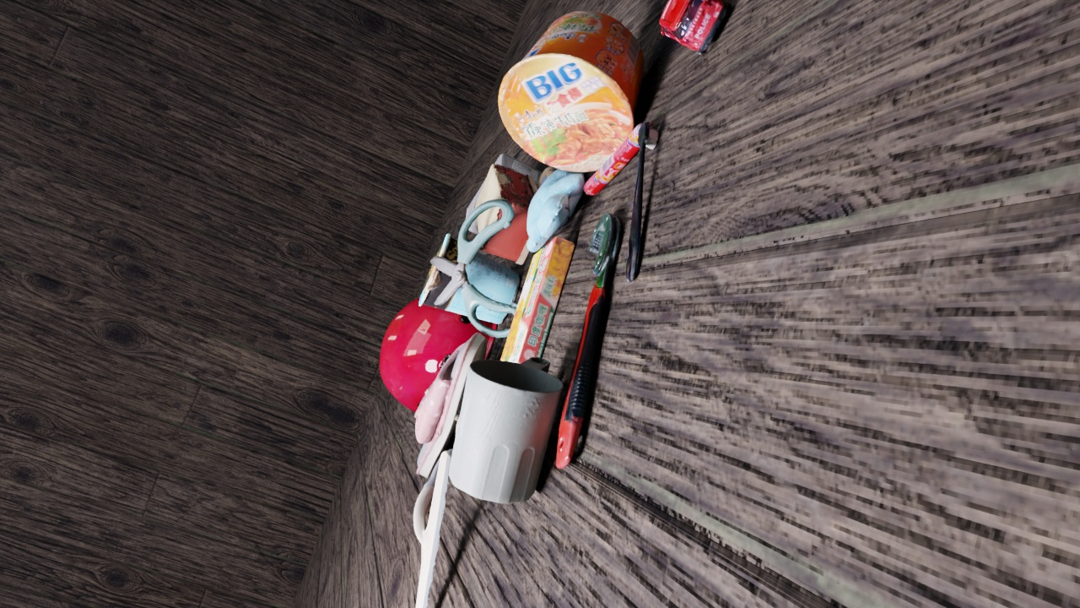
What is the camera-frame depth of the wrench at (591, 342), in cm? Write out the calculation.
Edge pixels: (610, 213), (565, 467)
Physical span parallel to the image plane ≈ 23.1 cm
Span in the image = sqrt((610 - 565)^2 + (467 - 213)^2) = 258 px
Focal length ≈ 770 px
Distance = focal length * physical span / span in the image = 770 * 23.1 / 258 = 68.9 cm
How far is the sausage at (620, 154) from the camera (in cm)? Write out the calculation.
Edge pixels: (649, 123), (585, 194)
Physical span parallel to the image plane ≈ 9.9 cm
Span in the image = sqrt((649 - 585)^2 + (194 - 123)^2) = 96 px
Distance = focal length * physical span / span in the image = 770 * 9.9 / 96 = 79.4 cm
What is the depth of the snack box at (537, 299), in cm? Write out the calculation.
Edge pixels: (558, 237), (518, 362)
Physical span parallel to the image plane ≈ 15.1 cm
Span in the image = sqrt((558 - 518)^2 + (362 - 237)^2) = 131 px
Distance = focal length * physical span / span in the image = 770 * 15.1 / 131 = 88.8 cm
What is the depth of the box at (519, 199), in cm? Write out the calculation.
Edge pixels: (509, 160), (496, 256)
Physical span parallel to the image plane ≈ 13.6 cm
Span in the image = sqrt((509 - 496)^2 + (256 - 160)^2) = 97 px
Distance = focal length * physical span / span in the image = 770 * 13.6 / 97 = 108.0 cm
